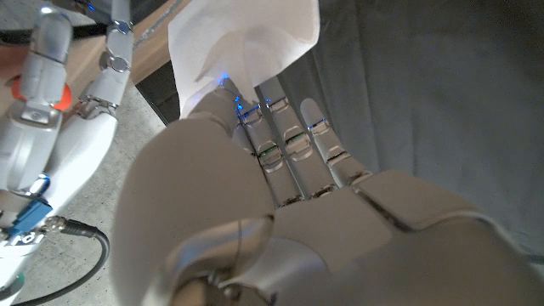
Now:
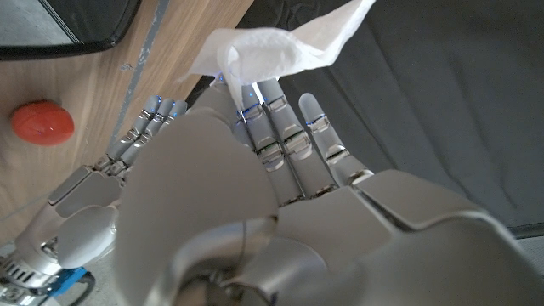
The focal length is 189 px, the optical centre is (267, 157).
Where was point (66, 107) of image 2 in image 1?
hidden
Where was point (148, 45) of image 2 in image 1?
[154, 28]
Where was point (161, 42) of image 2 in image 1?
[167, 25]
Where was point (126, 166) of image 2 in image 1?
hidden
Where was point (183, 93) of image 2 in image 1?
hidden
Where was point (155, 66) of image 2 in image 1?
[156, 40]
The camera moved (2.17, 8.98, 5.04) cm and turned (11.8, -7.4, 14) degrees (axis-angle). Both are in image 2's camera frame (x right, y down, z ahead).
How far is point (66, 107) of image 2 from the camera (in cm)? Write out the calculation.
Same point in image 1: hidden, so can't triangulate
Depth by eye ≈ 28.8 cm
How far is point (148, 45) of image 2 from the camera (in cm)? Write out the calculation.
Same point in image 1: (154, 28)
Lens distortion: small, but non-square pixels can throw off triangulation
Depth by eye ≈ 31.2 cm
